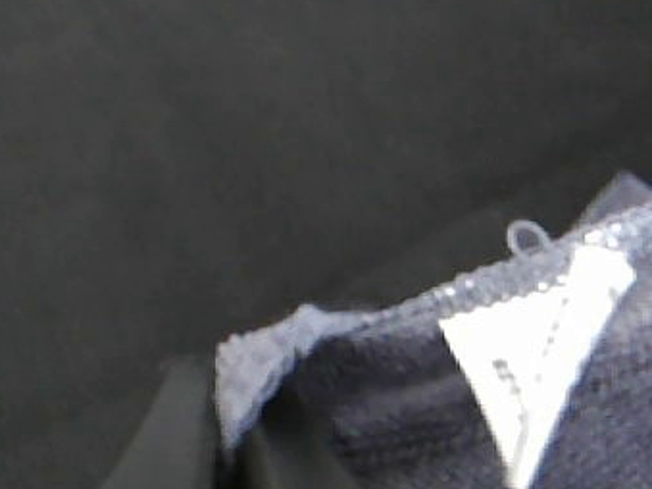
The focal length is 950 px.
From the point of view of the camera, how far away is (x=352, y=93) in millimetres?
594

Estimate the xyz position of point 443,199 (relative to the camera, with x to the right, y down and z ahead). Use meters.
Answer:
(0.066, -0.026, 0.546)

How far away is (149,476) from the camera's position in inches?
3.46

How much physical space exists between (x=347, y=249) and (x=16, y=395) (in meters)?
0.198

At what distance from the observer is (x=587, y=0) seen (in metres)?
0.612

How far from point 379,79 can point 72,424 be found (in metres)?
0.278

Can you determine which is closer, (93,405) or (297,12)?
(93,405)

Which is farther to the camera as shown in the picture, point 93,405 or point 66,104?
point 66,104

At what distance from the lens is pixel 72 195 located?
1.888 feet

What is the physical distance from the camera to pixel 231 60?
2.032 feet

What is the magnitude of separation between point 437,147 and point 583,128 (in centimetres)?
8.2

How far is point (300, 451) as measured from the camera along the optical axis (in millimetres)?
94

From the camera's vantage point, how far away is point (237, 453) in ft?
0.321

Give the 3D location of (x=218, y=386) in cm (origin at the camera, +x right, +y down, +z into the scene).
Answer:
(-1.2, 1.6, 10.7)

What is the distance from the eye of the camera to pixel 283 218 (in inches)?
21.69

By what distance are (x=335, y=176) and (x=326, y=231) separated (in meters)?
0.039

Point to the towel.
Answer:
(645, 412)
